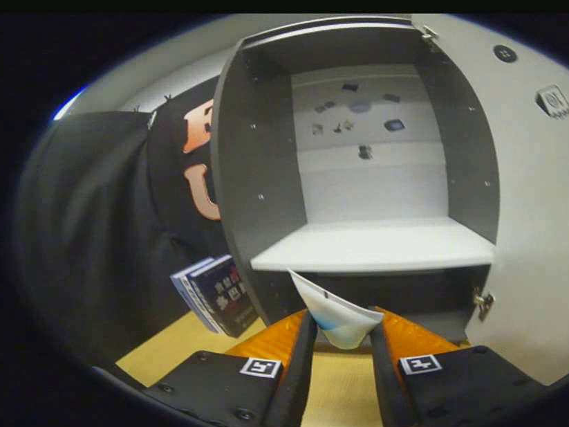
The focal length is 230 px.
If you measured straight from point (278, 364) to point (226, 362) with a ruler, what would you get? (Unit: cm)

Approx. 2.2cm.

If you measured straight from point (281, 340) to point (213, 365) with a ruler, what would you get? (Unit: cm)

Approx. 4.3cm.

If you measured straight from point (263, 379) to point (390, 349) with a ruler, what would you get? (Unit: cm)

Approx. 6.0cm.

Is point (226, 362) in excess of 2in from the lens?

Yes.

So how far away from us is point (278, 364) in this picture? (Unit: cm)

Approx. 7.0cm.

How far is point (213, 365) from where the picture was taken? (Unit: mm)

Approx. 68mm.

